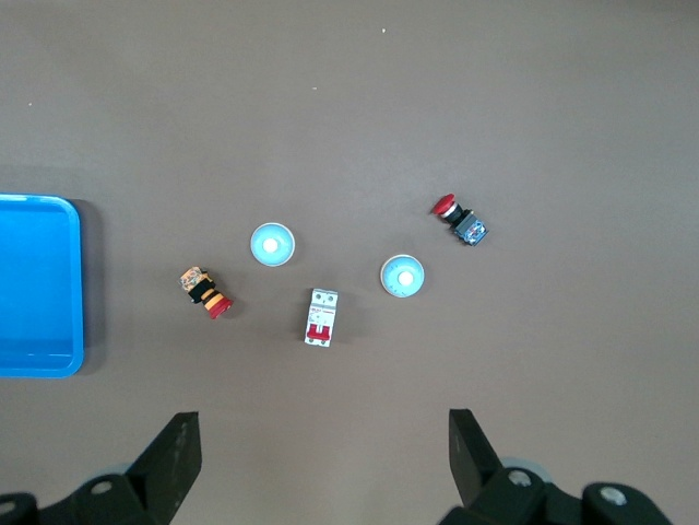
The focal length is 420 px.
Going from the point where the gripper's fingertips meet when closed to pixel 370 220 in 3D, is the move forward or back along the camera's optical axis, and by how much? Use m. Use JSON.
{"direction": "forward", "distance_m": 0.466}

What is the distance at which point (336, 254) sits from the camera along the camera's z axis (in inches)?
24.96

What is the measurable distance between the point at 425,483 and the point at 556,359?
0.290m

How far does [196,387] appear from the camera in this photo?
0.650 metres

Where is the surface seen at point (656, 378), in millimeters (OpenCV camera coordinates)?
(488, 184, 670)

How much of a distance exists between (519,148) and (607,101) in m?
0.148

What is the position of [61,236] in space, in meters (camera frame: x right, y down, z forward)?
(-0.426, -0.040, 0.614)

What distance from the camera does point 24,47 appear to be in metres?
0.588

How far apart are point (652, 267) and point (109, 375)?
0.854m

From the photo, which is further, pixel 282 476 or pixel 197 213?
pixel 282 476

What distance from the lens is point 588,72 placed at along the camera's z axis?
0.614 metres

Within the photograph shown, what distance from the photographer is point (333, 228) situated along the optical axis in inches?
24.78

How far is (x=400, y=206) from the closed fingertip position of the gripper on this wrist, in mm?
494

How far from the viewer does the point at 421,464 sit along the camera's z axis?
67.6 centimetres

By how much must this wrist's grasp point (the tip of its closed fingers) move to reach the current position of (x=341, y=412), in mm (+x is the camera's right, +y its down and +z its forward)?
(-6, 173, 498)

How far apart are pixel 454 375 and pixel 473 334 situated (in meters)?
0.072

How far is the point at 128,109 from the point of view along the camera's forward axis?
60.1 centimetres

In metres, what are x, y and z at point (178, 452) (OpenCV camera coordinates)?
(-0.054, 0.059, 0.131)

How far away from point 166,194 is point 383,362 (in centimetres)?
41.1

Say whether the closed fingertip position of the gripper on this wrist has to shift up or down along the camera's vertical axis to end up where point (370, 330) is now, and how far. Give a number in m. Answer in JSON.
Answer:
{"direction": "down", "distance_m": 0.042}

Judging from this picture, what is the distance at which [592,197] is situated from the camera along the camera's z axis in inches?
24.99

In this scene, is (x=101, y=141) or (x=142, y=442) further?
(x=142, y=442)

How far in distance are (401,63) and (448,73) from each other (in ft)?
0.229

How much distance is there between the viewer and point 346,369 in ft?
2.145
